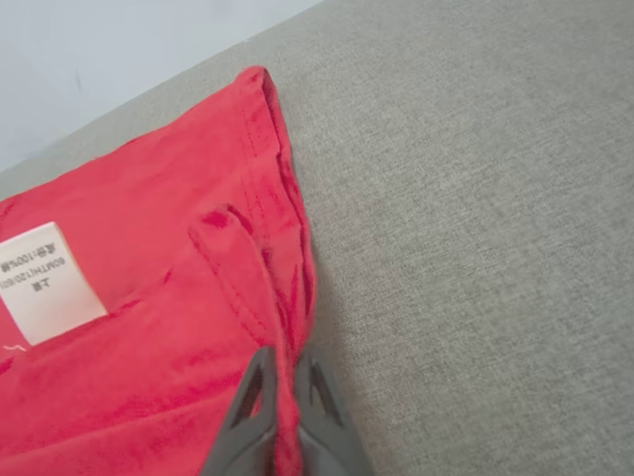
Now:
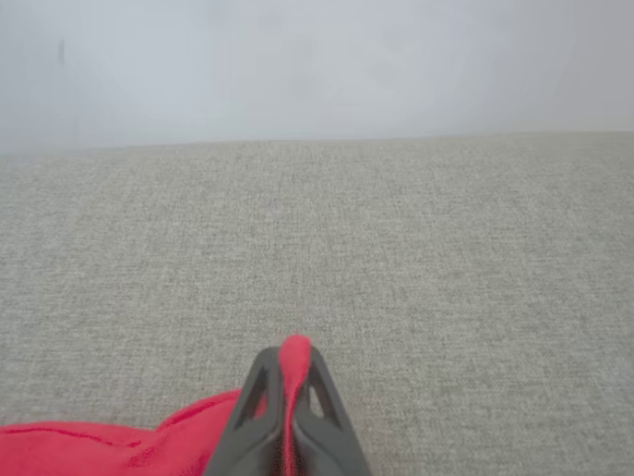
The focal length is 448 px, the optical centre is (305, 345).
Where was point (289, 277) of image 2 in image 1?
[223, 83]
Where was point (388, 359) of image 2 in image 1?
[274, 81]
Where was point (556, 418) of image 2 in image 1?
[357, 60]
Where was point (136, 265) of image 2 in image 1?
[147, 116]
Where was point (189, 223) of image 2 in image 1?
[170, 93]
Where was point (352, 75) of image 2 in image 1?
[262, 8]
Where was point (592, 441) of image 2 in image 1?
[375, 59]
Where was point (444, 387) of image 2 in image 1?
[302, 76]
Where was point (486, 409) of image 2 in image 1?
[323, 73]
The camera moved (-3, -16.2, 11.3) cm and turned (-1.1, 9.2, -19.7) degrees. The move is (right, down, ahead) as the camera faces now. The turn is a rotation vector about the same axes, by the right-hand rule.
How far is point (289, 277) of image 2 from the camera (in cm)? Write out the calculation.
Same point in image 1: (223, 83)
Lens distortion: small
Without the rotation = (223, 83) rotated by (1.1, -9.2, 19.7) degrees = (246, 39)
Parallax in y = 39 − 277 = -238 px
Pixels from centre = 39 − 345 = -306 px
Depth = (focal length × move down − pixels from centre × move ahead) ÷ parallax = (448 × (-16.2) − (-306) × 11.3) ÷ (-238) = (-7257.6 − (-3457.8)) ÷ (-238) = -3799.8 ÷ (-238) = 16.0 cm
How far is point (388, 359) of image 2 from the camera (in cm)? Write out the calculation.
Same point in image 1: (274, 81)
Lens distortion: small
Without the rotation = (274, 81) rotated by (1.1, -9.2, 19.7) degrees = (296, 60)
Parallax in y = 60 − 359 = -299 px
Pixels from centre = 60 − 345 = -285 px
Depth = (focal length × move down − pixels from centre × move ahead) ÷ parallax = (448 × (-16.2) − (-285) × 11.3) ÷ (-299) = (-7257.6 − (-3220.5)) ÷ (-299) = -4037.1 ÷ (-299) = 13.5 cm
